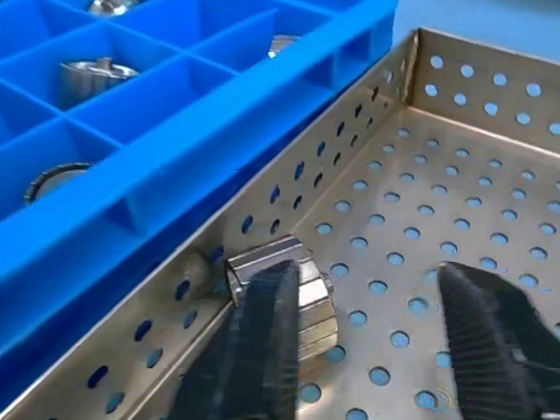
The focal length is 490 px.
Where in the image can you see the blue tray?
[208,95]

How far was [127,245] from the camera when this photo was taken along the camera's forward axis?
0.408ft

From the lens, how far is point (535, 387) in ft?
0.19

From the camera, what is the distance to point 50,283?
11.3 cm

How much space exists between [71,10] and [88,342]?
0.609ft

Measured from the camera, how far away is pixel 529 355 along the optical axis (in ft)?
0.21

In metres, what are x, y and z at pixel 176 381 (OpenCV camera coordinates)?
(-0.030, 0.050, 0.141)

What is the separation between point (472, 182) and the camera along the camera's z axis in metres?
0.20

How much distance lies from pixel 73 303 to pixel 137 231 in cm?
2.3

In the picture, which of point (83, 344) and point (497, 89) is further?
point (497, 89)

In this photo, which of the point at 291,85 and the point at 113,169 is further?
the point at 291,85

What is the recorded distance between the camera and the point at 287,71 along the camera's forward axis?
0.509ft

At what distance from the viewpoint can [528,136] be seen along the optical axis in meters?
0.21

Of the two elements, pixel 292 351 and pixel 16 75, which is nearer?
pixel 292 351

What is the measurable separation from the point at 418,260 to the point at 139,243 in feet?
0.31

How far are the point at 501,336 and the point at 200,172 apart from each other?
3.71 inches

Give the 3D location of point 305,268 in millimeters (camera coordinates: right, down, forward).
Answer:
(7, 16, 130)

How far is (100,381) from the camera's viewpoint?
11.7cm
